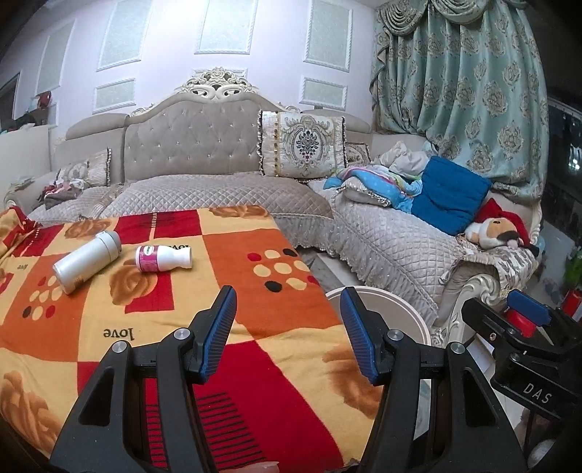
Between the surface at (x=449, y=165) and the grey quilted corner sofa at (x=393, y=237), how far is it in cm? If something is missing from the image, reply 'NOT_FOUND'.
roughly 64.3 cm

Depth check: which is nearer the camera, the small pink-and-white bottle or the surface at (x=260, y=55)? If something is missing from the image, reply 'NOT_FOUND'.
the small pink-and-white bottle

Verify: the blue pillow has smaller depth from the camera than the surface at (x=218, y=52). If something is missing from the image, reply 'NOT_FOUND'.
yes

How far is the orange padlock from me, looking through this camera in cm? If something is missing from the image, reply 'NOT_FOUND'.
NOT_FOUND

